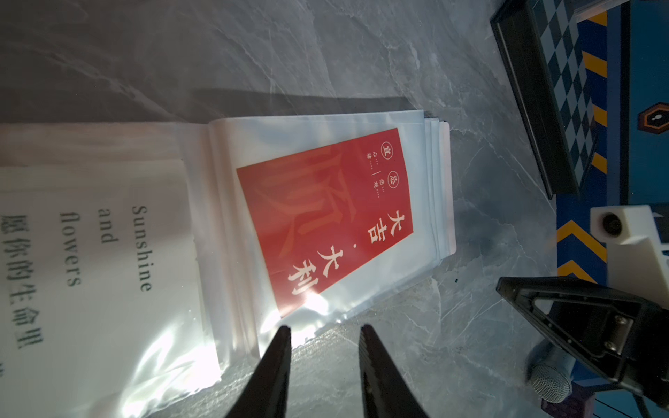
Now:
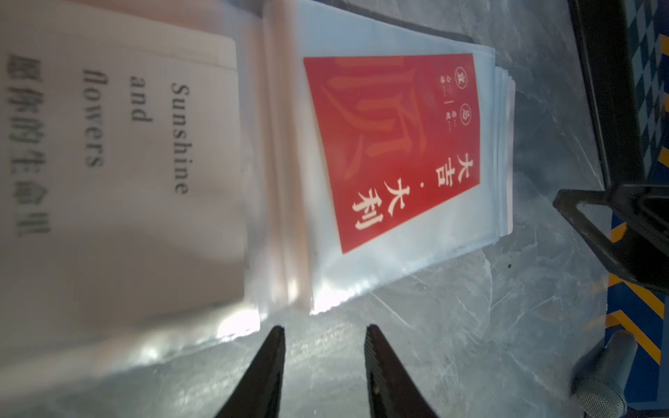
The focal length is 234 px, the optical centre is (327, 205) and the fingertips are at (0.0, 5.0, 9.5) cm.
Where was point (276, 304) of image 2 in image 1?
[236, 353]
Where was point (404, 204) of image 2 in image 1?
[338, 265]
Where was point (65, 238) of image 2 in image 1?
[55, 343]
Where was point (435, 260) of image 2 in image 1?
[379, 293]
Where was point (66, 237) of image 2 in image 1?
[56, 342]
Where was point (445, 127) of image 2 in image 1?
[373, 195]
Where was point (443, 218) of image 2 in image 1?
[380, 264]
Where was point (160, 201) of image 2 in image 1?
[129, 300]
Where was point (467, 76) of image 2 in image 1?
[393, 147]
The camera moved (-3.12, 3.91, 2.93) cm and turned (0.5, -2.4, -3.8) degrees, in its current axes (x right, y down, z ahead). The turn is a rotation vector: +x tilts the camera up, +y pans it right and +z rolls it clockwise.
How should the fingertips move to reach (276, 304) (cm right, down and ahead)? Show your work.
Same point in image 1: (236, 353)
Lens distortion: small, but non-square pixels can throw off triangulation
Depth ≈ 12.0 cm
Right of the camera ≈ -2.6 cm
Down from the camera ≈ 4.8 cm
Offset = (right, down, depth) − fingertips = (-2.6, 4.8, 12.0) − (0.0, 5.0, 9.5) = (-2.6, -0.2, 2.5) cm
If I closed now, would that point be between the fingertips? no
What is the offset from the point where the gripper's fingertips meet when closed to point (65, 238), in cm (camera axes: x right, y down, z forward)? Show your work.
Same point in image 1: (55, 343)
Lens distortion: small, but non-square pixels can throw off triangulation
Depth ≈ 7.7 cm
Right of the camera = (x − centre x) × depth / focal length = (65 − 327) × 7.7 / 234 = -8.6 cm
Down from the camera = (y − centre y) × depth / focal length = (238 − 205) × 7.7 / 234 = 1.1 cm
Offset = (right, down, depth) − fingertips = (-8.6, 1.1, 7.7) − (0.0, 5.0, 9.5) = (-8.6, -3.9, -1.8) cm
If I closed now, would that point be between the fingertips? no
